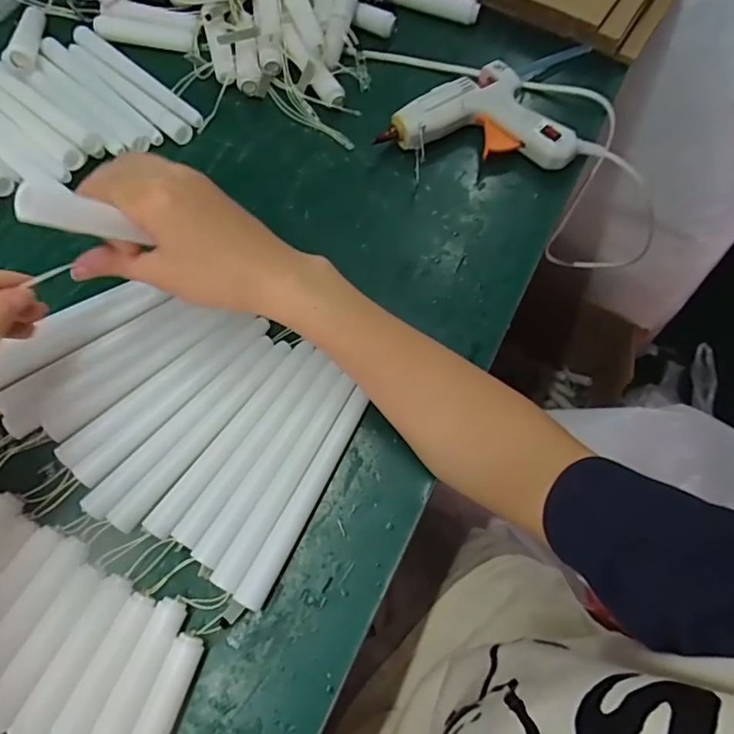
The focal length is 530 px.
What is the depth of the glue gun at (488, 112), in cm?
41.8
